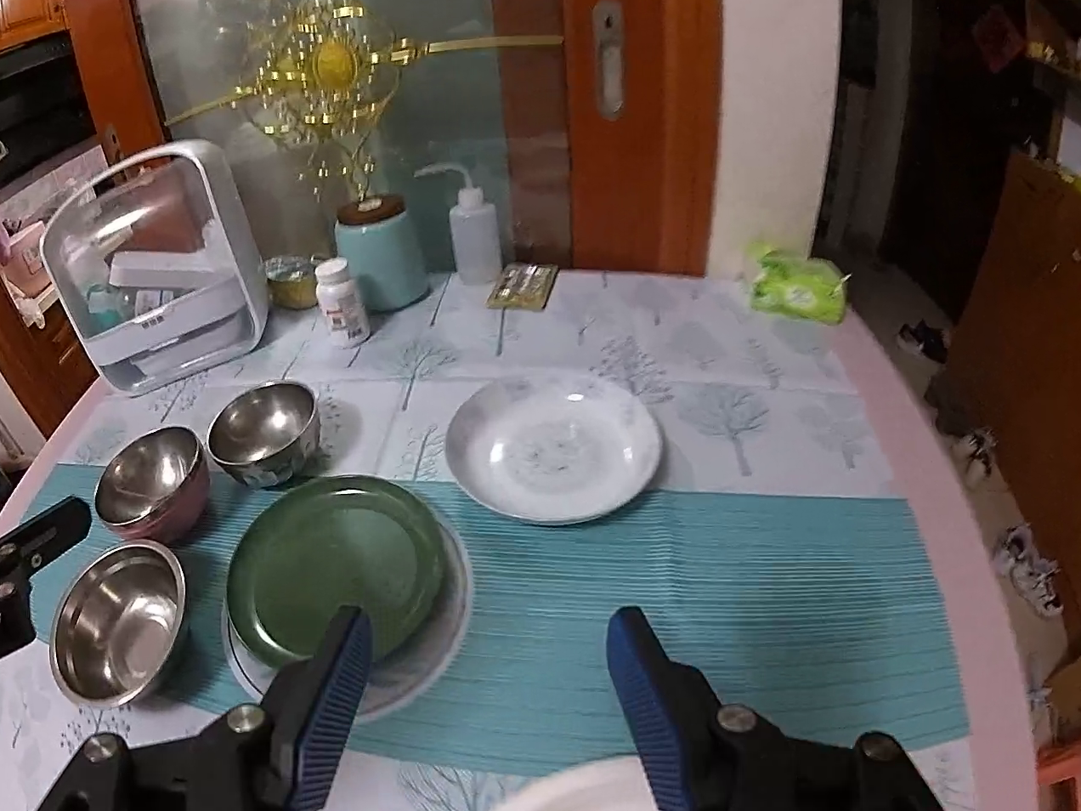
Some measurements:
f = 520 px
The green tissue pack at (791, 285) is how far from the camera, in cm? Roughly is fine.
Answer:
About 55 cm.
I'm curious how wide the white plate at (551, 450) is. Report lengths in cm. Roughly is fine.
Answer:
About 18 cm, judging by the image.
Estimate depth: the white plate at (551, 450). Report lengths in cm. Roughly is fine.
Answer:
That's 45 cm.
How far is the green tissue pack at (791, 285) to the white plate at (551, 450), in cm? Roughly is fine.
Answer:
Looks like 42 cm.
